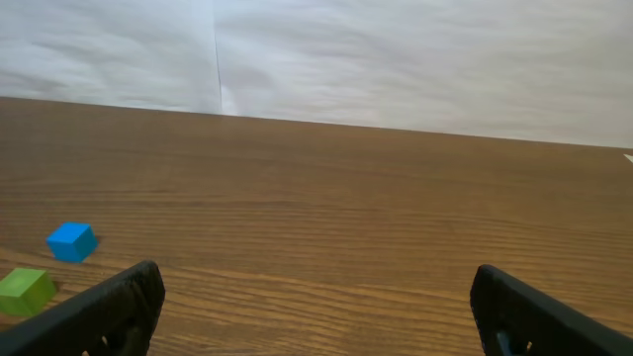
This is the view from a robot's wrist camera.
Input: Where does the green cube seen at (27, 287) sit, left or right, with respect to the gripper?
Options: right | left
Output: left
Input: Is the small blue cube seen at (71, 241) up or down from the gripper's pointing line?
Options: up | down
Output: down
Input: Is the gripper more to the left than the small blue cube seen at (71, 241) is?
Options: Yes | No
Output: No
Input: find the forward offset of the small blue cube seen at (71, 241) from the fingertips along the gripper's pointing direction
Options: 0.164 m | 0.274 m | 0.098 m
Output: 0.164 m
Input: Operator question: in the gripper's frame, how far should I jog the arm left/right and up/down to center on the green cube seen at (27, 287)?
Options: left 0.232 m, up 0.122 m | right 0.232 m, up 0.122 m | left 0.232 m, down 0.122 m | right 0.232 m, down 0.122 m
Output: left 0.232 m, down 0.122 m
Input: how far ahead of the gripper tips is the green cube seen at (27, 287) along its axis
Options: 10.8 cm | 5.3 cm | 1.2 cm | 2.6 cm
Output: 10.8 cm
